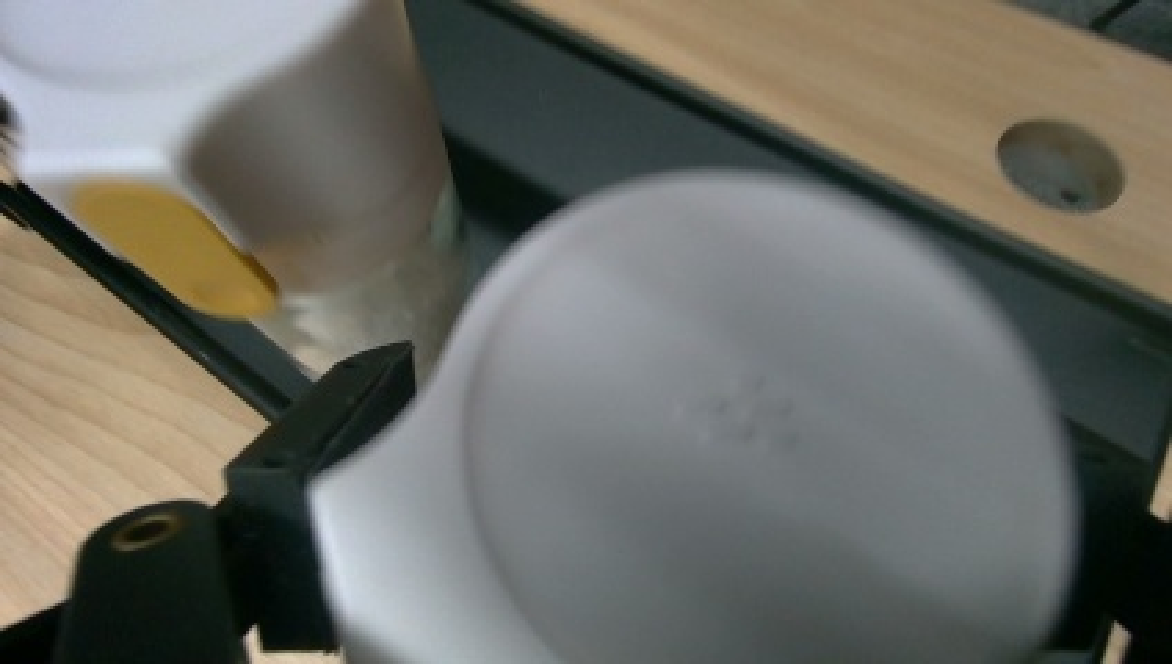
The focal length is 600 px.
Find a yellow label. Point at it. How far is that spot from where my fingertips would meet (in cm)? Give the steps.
Where the fingertips would meet: at (632, 378), depth ~ 11.2 cm
Yellow label: at (136, 214), depth ~ 7.6 cm
Ahead = object depth - fingertip depth = 7.6 - 11.2 = -3.6 cm
Right of the fingertips ~ -6.6 cm
Down from the fingertips ~ -2.4 cm
Total distance = sqrt(ahead**2 + right**2 + down**2) = sqrt((-3.6)**2 + (-6.6)**2 + (-2.4)**2) = 7.9 cm
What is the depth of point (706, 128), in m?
0.24
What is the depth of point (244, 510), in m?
0.07
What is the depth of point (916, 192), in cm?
22.3
